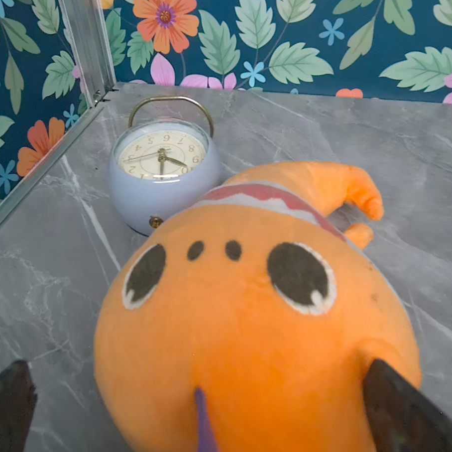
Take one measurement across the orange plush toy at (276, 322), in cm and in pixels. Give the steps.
Physical size: about 11.4 cm
Edge pixels: (97, 322), (410, 322)
Size in the image = 410 - 97 = 313 px
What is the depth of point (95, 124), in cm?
41.2
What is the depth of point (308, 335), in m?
0.094
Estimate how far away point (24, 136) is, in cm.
38.6
